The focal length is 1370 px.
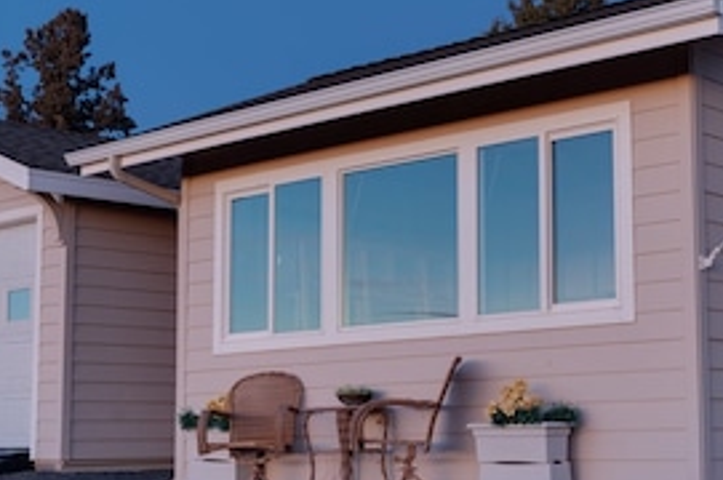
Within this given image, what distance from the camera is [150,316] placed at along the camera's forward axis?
40.4ft

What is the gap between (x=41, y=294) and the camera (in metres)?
11.9

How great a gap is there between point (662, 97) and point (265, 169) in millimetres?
3216

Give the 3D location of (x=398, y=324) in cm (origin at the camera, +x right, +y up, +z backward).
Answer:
(23, -52, -849)

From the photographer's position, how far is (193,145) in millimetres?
9286

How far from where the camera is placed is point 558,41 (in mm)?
6997

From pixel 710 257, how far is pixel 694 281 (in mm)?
159

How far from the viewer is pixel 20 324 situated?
1229 centimetres

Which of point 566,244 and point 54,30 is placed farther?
point 54,30

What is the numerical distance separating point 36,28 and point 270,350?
15709 mm

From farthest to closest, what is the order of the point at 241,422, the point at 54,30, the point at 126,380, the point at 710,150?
1. the point at 54,30
2. the point at 126,380
3. the point at 241,422
4. the point at 710,150

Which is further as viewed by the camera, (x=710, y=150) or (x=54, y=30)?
(x=54, y=30)

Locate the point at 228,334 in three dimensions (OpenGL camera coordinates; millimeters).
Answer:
(-924, -664, -9665)

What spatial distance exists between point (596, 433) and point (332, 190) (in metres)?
2.62

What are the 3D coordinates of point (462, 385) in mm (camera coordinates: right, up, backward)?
(601, -860, -8049)

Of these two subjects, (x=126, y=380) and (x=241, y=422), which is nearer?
(x=241, y=422)

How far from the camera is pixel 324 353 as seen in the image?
892cm

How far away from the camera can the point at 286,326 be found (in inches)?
364

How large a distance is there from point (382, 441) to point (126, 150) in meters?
2.95

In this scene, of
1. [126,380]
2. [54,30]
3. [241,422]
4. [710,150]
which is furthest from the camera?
[54,30]

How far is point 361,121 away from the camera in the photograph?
8.74m

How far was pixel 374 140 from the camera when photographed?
8.76 meters

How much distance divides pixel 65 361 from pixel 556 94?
564 centimetres
